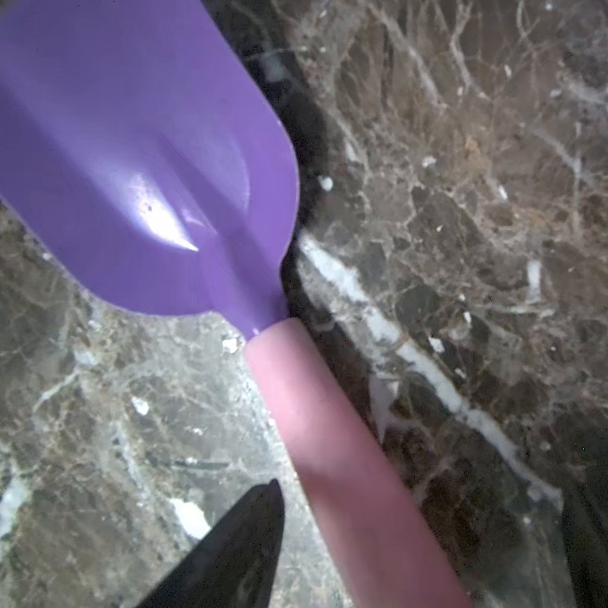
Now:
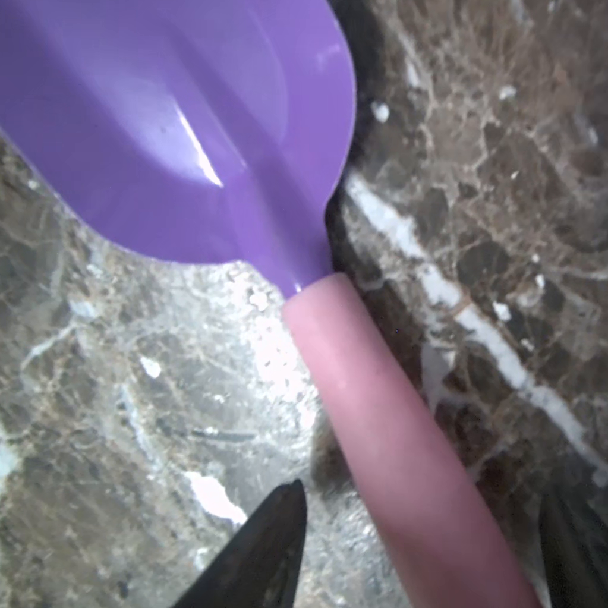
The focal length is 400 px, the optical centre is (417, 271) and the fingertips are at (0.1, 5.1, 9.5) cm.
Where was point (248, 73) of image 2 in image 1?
[215, 160]
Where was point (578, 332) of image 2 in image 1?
[504, 360]
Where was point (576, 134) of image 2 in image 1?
[489, 192]
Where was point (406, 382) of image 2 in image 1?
[349, 408]
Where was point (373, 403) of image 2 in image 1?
[318, 427]
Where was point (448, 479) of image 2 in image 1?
[385, 494]
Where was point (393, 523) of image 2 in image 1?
[337, 535]
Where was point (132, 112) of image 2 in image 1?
[123, 196]
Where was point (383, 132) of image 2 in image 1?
[328, 199]
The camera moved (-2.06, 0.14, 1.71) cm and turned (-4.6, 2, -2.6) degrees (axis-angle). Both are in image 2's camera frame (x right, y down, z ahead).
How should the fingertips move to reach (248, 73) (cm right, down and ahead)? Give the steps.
Match in image 1: (215, 160)
Lens distortion: small
Without the rotation = (215, 160) rotated by (4.6, -2, 2.6) degrees = (198, 112)
Shift in x = 198 - 248 = -50 px
Pixels from centre = 198 - 417 = -219 px
Depth = (focal length * move right - pixels from centre * move ahead) / shift = (400 * (-2.06) - (-219) * 1.71) / (-50) = (-824 - (-374.49)) / (-50) = -449.51 / (-50) = 9.0 cm
Right of the camera ~ -3.8 cm
Down from the camera ~ -4.2 cm
Offset = (right, down, depth) - fingertips = (-3.8, -4.2, 9.0) - (0.1, 5.1, 9.5) = (-3.9, -9.3, -0.5) cm
Between the fingers? no
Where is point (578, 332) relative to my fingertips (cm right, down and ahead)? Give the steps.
Match in image 1: (504, 360)
Lens distortion: small
Without the rotation = (504, 360) rotated by (4.6, -2, 2.6) degrees = (485, 330)
Shift in x = 485 - 578 = -93 px
Pixels from centre = 485 - 417 = 68 px
Depth = (focal length * move right - pixels from centre * move ahead) / shift = (400 * (-2.06) - 68 * 1.71) / (-93) = (-824 - 116.28) / (-93) = -940.28 / (-93) = 10.1 cm
Right of the camera = (x - centre x) * depth / focal length = (578 - 417) * 10.1 / 400 = 4.1 cm
Down from the camera = (y - centre y) * depth / focal length = (332 - 271) * 10.1 / 400 = 1.5 cm
Offset = (right, down, depth) - fingertips = (4.1, 1.5, 10.1) - (0.1, 5.1, 9.5) = (4.0, -3.6, 0.6) cm
Between the fingers? no
